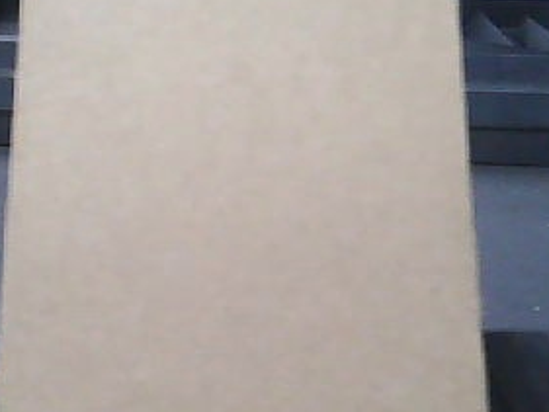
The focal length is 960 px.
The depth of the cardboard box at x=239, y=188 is 3.7in.
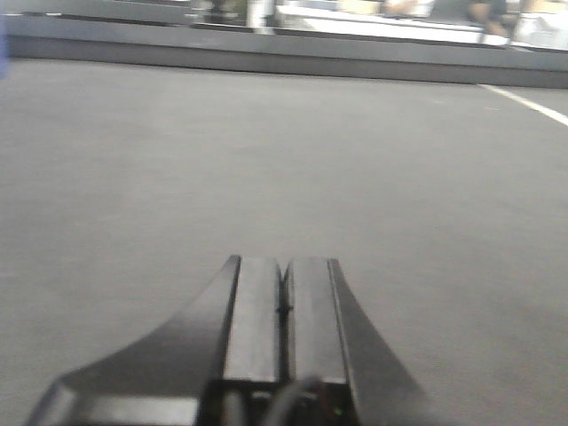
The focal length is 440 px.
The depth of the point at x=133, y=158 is 19.8in.
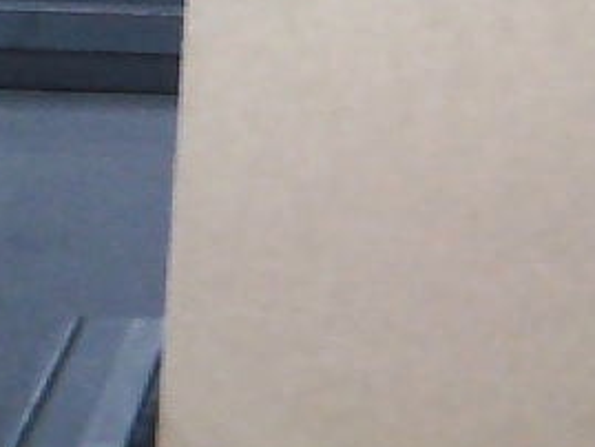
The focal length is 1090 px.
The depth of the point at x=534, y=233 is 3.5in.
